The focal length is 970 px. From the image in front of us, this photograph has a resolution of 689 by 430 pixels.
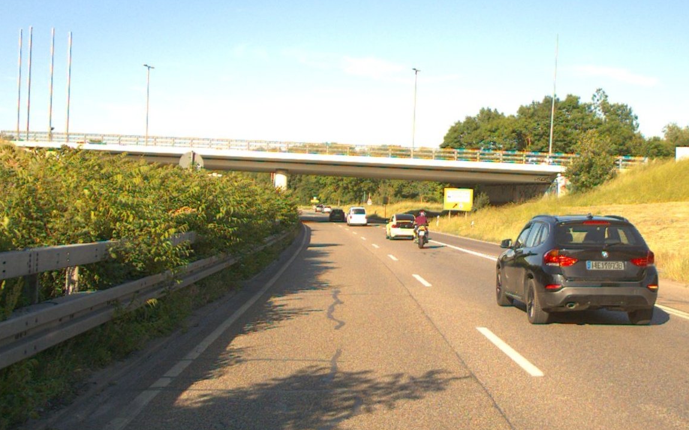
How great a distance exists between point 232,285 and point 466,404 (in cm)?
1134

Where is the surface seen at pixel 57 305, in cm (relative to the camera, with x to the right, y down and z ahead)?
(-249, 75, 851)

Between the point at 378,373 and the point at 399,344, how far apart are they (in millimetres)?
2104

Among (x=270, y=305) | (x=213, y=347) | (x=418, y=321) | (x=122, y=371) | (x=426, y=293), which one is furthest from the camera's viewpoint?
(x=426, y=293)

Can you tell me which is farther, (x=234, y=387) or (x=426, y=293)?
(x=426, y=293)

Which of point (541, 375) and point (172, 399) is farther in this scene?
point (541, 375)

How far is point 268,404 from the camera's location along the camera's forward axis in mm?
7854

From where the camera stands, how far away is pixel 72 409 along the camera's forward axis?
736cm

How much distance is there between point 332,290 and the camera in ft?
63.6

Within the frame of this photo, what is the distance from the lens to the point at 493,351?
11.0 metres

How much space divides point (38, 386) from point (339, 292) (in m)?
11.9

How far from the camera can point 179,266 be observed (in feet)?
47.0

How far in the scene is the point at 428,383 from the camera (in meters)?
8.83

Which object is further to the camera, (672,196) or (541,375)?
(672,196)

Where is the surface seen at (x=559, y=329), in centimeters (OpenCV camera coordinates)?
(293, 150, 1314)

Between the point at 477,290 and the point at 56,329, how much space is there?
42.0 feet

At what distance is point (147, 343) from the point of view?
10.6 metres

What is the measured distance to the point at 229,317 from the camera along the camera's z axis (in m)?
14.6

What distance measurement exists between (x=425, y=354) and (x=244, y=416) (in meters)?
3.50

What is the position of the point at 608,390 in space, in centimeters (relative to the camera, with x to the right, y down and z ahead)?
(238, 150, 862)

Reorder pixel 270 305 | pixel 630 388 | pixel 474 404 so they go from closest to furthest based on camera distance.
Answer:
pixel 474 404
pixel 630 388
pixel 270 305

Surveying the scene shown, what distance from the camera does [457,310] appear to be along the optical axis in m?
15.7

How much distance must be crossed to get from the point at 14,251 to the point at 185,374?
6.87ft
